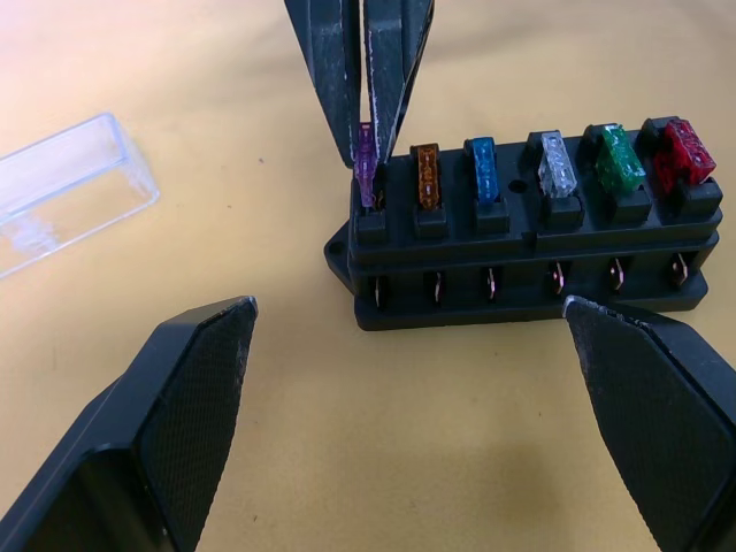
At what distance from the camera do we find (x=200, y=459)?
7.1 cm

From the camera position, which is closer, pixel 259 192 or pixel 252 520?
pixel 252 520

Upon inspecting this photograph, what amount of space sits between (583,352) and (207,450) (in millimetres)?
76

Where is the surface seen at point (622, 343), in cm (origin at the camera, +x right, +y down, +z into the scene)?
(4.4, 1.1, 7.9)

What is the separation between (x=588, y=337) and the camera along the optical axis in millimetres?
93

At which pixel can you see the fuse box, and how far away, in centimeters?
[534,247], 11.2 centimeters

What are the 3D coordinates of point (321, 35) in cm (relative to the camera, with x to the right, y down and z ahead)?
(-1.0, -5.2, 9.6)

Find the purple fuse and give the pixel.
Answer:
[368,162]

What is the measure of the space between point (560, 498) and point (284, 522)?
0.061m

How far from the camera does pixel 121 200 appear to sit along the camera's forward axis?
180mm

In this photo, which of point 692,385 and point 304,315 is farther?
point 304,315

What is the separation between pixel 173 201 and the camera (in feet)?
0.575

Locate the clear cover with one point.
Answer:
(64, 189)

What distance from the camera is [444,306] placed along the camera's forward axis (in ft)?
0.400

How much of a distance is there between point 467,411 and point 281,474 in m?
0.048

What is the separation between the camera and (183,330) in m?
0.073

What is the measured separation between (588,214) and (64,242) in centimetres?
18.2

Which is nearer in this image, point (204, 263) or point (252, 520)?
point (252, 520)

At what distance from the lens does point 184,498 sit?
0.065 metres

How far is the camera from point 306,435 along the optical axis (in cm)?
11.4
